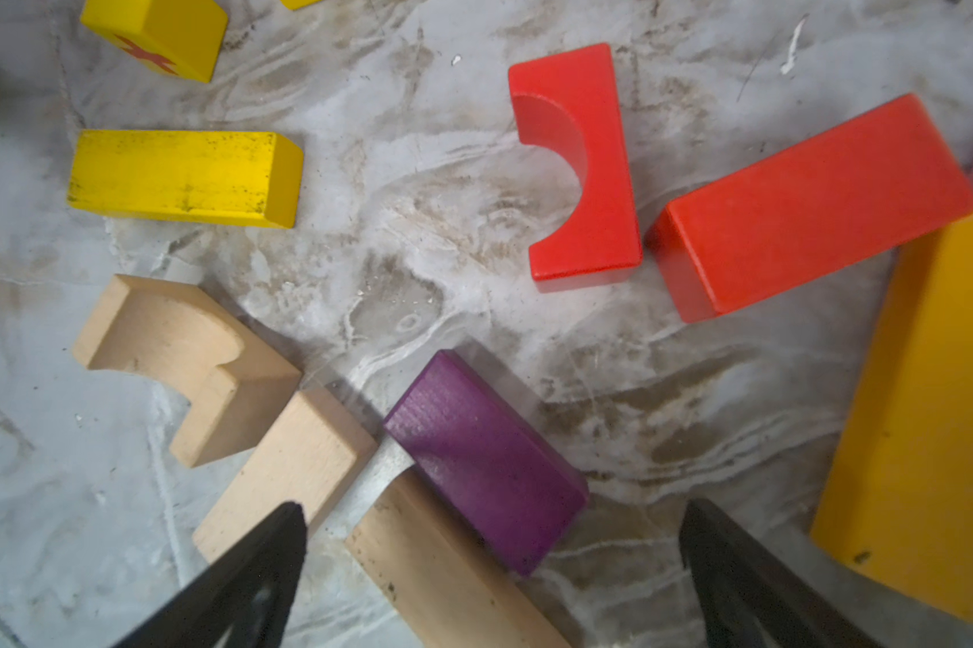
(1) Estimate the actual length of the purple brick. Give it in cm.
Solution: 5.8 cm
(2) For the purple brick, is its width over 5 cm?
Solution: no
